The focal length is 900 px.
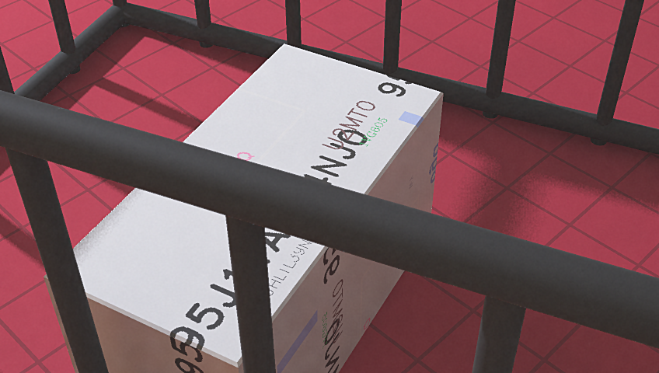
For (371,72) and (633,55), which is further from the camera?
(633,55)

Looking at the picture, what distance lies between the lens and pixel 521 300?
0.467 ft

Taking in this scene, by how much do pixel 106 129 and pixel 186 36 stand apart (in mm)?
294

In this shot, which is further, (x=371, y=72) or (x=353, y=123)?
(x=371, y=72)

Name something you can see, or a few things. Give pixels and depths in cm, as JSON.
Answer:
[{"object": "box", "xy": [315, 290], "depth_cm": 25.8}]

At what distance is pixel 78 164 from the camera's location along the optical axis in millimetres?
167

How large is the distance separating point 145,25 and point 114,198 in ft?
0.400

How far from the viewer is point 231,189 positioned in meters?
0.156

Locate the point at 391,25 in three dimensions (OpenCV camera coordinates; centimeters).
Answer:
(2.7, -7.2, 39.9)

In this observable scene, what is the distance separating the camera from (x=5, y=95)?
17.3 cm

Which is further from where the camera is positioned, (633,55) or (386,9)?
(633,55)

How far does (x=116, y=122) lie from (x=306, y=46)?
97 millimetres

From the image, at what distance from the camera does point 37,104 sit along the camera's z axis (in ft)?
0.561

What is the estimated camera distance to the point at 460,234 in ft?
0.476

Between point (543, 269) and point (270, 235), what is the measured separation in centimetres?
12.8

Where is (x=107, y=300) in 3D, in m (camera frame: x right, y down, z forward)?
(-0.060, 0.031, 0.241)

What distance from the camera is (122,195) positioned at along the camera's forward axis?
1.224 feet

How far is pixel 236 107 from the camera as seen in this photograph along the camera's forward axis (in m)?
0.303
